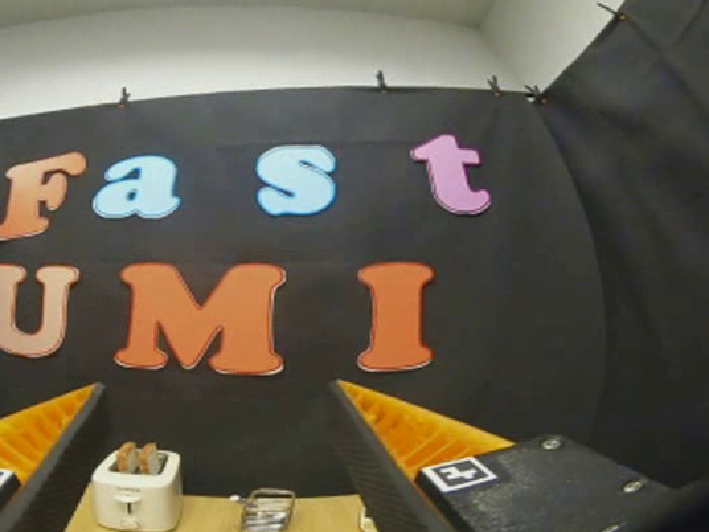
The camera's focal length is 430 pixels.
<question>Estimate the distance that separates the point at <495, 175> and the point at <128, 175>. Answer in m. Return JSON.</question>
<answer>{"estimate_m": 0.922}</answer>
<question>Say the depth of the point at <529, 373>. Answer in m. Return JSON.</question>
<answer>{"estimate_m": 0.985}</answer>
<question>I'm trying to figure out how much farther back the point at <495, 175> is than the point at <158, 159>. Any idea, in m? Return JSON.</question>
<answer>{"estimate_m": 0.145}</answer>
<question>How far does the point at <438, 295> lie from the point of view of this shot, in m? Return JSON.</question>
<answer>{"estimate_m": 0.970}</answer>
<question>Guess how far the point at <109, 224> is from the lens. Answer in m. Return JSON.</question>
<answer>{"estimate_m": 0.872}</answer>
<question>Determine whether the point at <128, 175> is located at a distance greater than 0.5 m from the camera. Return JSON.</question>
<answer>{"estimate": true}</answer>
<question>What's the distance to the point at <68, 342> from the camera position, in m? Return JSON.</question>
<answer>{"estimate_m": 0.802}</answer>
